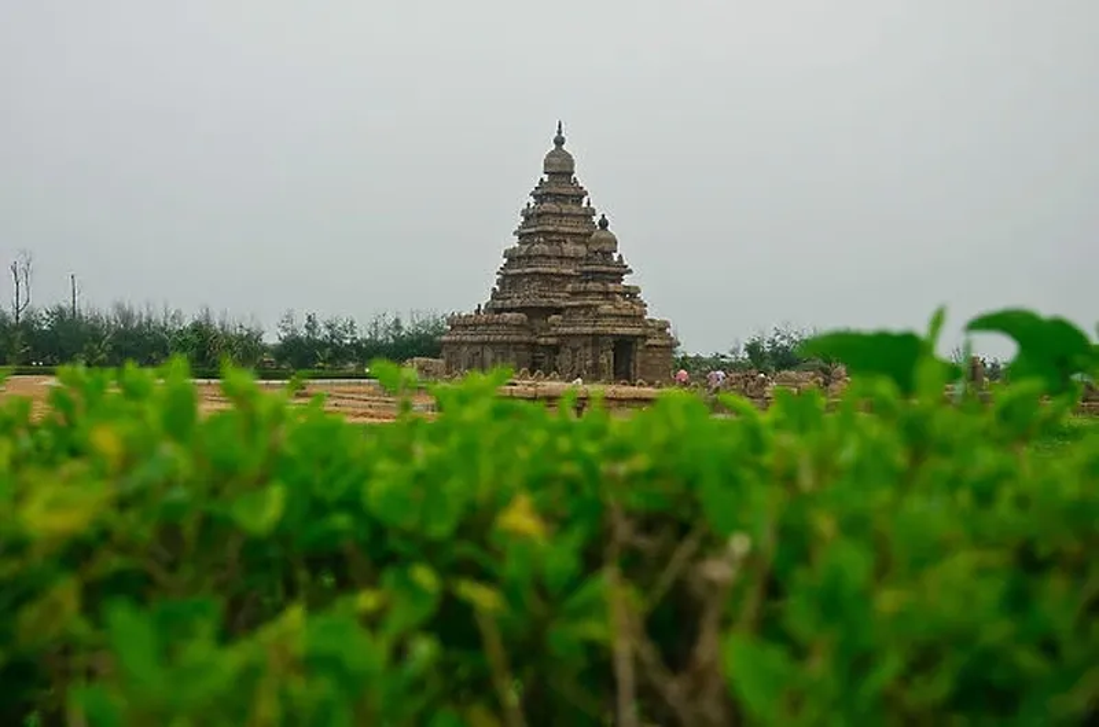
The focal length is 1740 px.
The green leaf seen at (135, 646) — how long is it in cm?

4.5cm

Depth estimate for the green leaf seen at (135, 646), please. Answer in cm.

79.8cm

